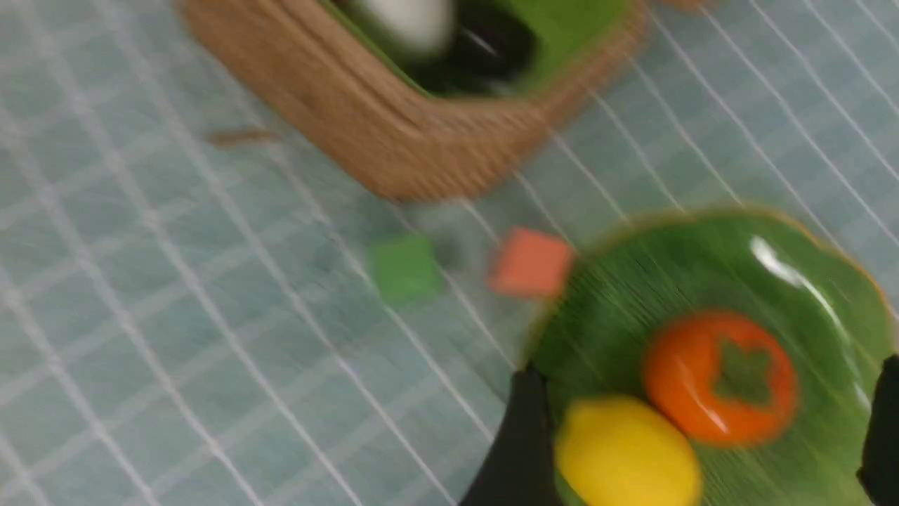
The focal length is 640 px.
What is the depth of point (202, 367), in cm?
37.2
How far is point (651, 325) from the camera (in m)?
0.414
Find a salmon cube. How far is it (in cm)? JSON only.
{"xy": [532, 262], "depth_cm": 37.9}
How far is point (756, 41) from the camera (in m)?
0.497
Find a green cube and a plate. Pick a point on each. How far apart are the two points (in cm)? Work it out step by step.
Green cube: pixel (404, 268), depth ≈ 36.7 cm
Plate: pixel (807, 282), depth ≈ 41.3 cm
Difference in the image plane ≈ 25.6 cm
Depth difference = 41.3 − 36.7 = 4.6 cm
Total distance = √(difference in the image plane² + depth difference²) = √(25.6² + 4.6²) = 26.0 cm
